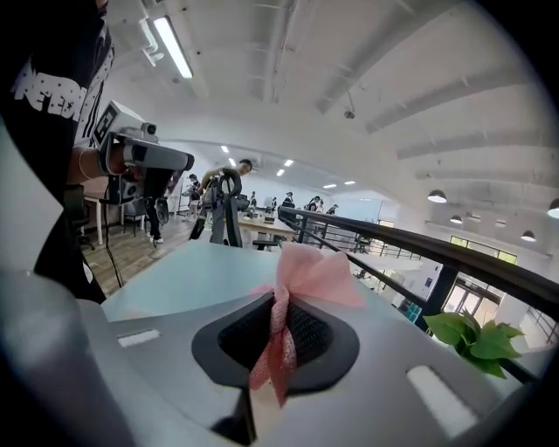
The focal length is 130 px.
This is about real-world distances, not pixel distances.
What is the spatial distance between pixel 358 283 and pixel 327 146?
3.817 m

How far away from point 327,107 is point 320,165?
153.1cm

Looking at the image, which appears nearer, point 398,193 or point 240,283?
point 240,283

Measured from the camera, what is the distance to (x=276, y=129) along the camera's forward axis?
2.872 meters

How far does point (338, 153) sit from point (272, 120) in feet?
6.627

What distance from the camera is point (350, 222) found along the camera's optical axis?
789mm

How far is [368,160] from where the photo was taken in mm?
3515

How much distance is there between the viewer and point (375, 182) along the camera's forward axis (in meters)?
3.806

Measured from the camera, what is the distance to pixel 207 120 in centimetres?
248.4

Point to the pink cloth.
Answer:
(293, 287)

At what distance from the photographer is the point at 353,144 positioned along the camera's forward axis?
3.280 m

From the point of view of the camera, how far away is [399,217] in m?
4.454

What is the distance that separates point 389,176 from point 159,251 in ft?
22.414

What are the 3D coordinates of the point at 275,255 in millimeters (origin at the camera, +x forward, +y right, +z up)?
(683, -18, -150)

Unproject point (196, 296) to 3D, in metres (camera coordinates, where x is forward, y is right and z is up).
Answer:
(0.274, -0.206, -0.173)

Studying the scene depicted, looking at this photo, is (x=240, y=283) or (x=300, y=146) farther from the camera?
(x=300, y=146)

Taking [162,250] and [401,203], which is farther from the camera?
[401,203]

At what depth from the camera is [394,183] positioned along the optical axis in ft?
12.930
